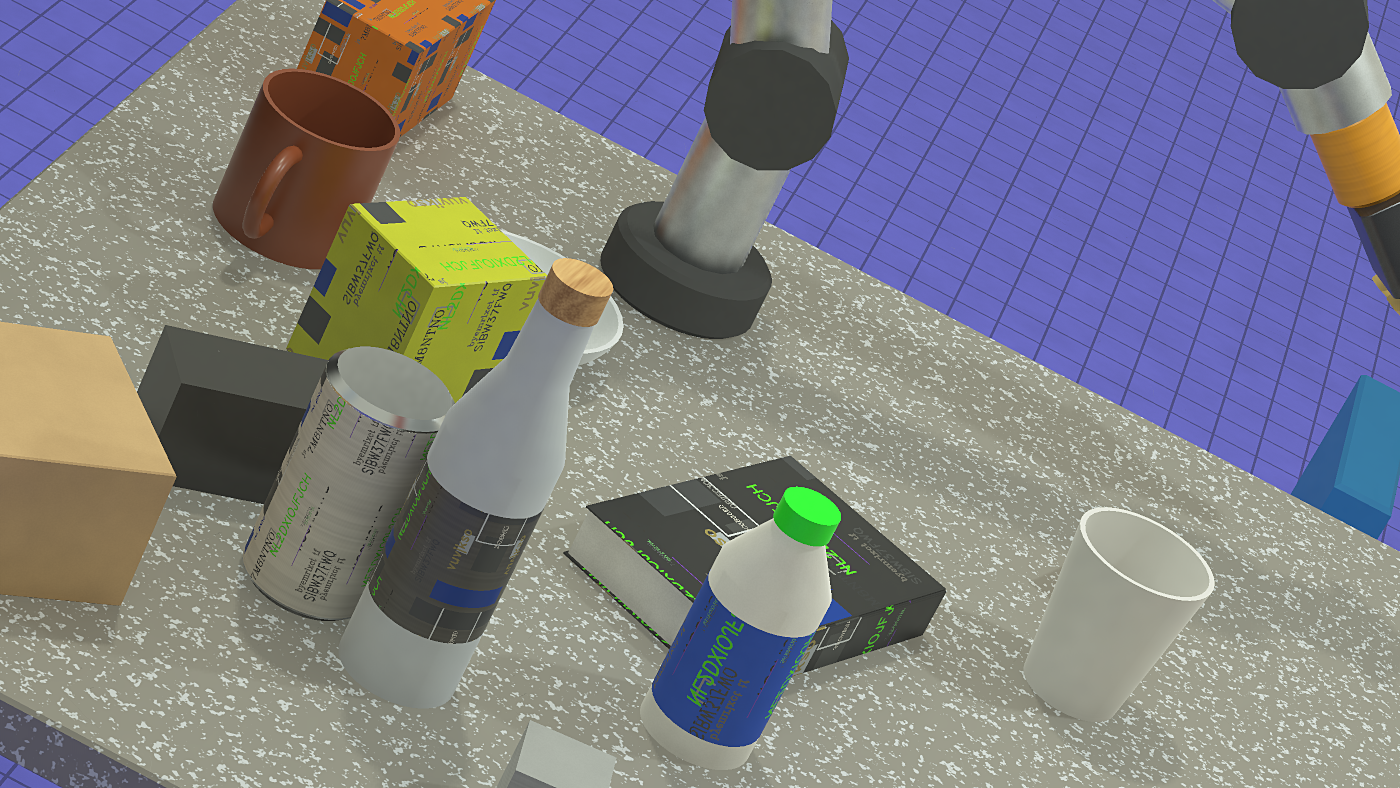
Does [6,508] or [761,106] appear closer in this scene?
[6,508]

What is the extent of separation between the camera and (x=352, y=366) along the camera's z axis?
1.92m

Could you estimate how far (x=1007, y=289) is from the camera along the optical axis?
165.27 inches

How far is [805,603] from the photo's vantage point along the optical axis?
194.8cm

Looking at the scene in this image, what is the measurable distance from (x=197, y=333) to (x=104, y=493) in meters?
0.18

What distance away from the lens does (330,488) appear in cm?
191.3

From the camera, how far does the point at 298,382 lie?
2.01 meters

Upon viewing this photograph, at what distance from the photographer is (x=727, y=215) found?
7.691 feet

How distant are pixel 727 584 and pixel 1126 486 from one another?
21.56 inches

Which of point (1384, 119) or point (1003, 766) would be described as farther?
point (1384, 119)

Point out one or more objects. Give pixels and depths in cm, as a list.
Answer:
- mug (303, 165): 220.4 cm
- can (344, 481): 191.0 cm

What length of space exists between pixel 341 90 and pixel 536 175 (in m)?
0.22

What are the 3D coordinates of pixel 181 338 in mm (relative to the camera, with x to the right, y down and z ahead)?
(-255, -27, 2000)

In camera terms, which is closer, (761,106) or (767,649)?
(767,649)

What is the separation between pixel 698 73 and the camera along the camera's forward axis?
432.8 centimetres

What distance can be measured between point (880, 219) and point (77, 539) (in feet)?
7.91

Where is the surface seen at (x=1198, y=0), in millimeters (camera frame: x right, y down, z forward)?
(636, -502, 5178)

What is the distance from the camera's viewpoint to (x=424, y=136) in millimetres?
2437
